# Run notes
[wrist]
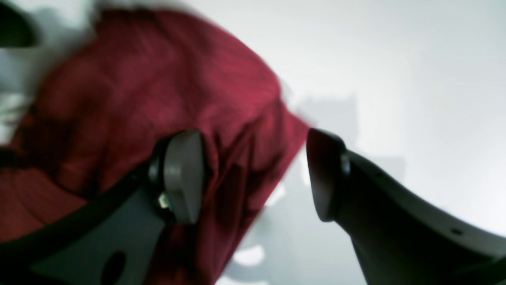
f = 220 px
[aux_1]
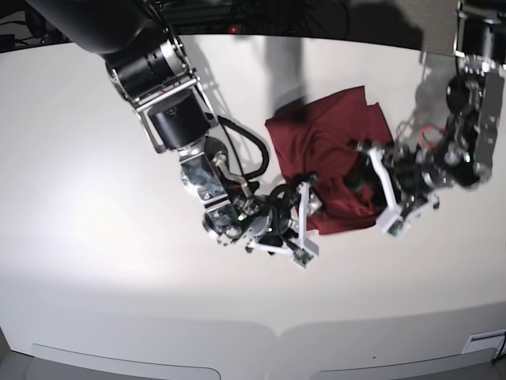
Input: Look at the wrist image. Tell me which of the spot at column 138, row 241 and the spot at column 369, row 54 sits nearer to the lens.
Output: the spot at column 138, row 241
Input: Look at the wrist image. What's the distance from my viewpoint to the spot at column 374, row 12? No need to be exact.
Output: 164 mm
